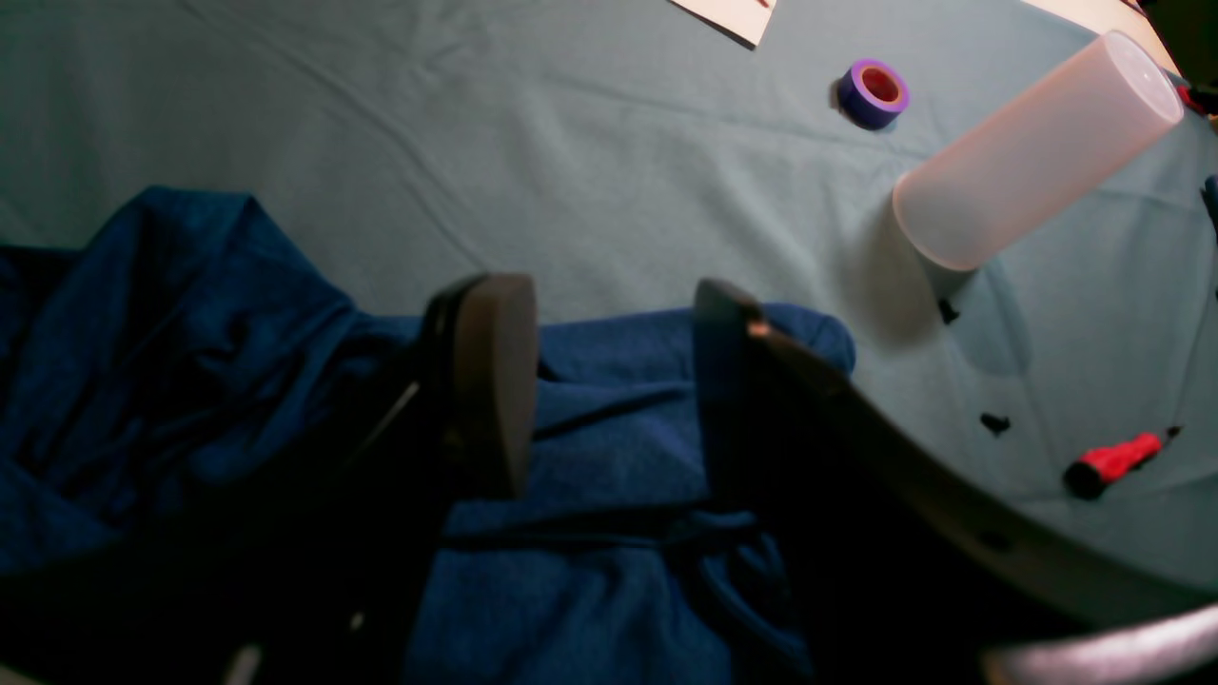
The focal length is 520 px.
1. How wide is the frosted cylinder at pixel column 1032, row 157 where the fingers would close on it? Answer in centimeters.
6.9 cm
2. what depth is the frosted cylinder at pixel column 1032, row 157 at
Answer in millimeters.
288 mm
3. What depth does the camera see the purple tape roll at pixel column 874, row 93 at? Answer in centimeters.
39.4 cm
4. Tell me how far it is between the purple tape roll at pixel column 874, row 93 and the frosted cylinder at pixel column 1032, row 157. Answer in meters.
0.140 m
